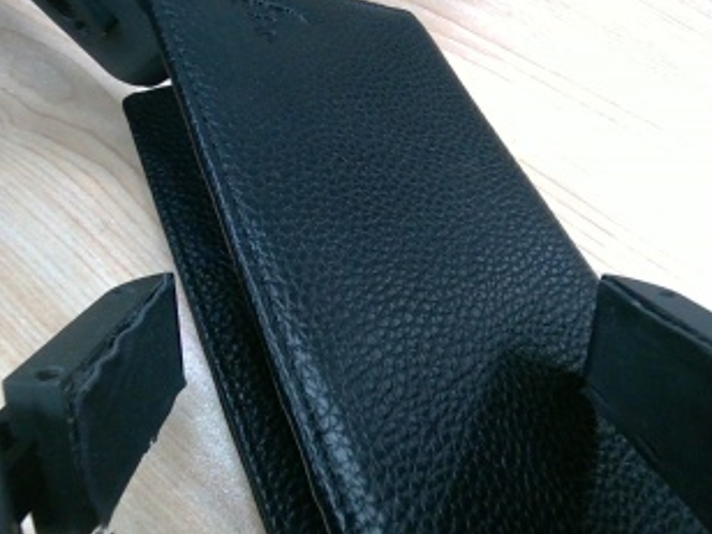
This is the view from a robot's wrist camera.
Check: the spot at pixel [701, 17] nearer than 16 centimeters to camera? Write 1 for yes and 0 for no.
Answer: 0
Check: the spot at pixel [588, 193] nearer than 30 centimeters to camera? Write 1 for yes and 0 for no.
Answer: 1
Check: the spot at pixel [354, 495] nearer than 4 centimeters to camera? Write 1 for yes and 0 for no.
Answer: 0
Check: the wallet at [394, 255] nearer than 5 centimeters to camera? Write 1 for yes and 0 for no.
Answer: 0
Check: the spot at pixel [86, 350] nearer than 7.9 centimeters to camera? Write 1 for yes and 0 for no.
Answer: 1
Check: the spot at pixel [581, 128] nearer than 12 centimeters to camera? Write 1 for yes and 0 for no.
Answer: 0
